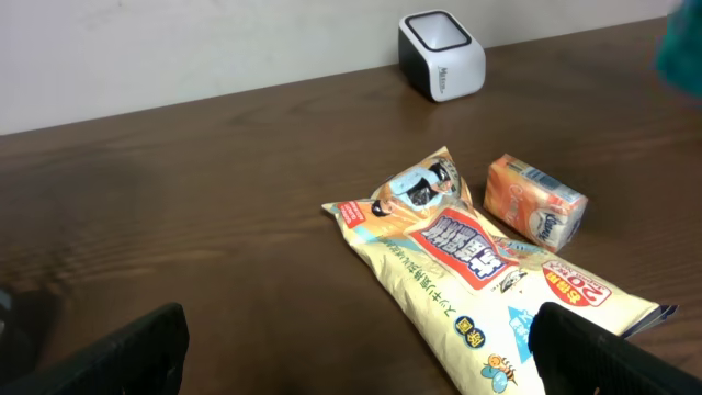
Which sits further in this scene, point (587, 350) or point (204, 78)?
point (204, 78)

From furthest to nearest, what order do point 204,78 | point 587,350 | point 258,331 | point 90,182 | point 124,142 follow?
1. point 204,78
2. point 124,142
3. point 90,182
4. point 258,331
5. point 587,350

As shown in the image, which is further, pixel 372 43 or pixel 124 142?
pixel 372 43

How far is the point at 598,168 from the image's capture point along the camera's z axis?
36.3 centimetres

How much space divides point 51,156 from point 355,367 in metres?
0.496

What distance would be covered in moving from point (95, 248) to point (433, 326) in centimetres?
31.5

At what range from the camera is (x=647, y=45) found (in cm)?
59.2

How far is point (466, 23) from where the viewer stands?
0.602 m

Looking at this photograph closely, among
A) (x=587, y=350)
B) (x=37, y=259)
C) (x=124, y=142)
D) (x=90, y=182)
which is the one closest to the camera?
(x=587, y=350)

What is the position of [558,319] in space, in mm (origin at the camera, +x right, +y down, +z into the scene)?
(49, 29, 84)

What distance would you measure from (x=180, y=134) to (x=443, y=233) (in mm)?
391

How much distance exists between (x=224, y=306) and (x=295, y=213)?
0.360 feet

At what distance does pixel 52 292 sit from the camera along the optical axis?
0.974ft

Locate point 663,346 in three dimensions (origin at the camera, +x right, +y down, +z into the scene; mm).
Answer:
(199, 95, 227)

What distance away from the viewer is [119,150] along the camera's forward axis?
0.463m

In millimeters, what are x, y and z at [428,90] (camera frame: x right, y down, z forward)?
(102, -147, 487)

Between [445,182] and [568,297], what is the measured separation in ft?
0.414

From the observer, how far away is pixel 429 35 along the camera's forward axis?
0.482 m

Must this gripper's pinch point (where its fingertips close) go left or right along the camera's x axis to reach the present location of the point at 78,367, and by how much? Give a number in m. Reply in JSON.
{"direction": "left", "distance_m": 0.047}

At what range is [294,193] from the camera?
369mm

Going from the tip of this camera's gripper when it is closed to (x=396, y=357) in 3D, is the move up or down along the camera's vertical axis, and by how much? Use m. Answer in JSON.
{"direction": "down", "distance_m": 0.071}

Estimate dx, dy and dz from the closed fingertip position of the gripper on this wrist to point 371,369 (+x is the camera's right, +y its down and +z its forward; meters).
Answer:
(0.012, 0.077, 0.135)

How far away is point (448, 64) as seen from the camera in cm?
45.8

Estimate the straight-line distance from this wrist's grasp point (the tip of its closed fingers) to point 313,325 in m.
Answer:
0.173

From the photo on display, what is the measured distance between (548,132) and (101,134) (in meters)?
0.596

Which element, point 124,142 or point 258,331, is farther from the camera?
point 124,142

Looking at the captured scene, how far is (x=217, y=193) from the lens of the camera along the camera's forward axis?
379 millimetres
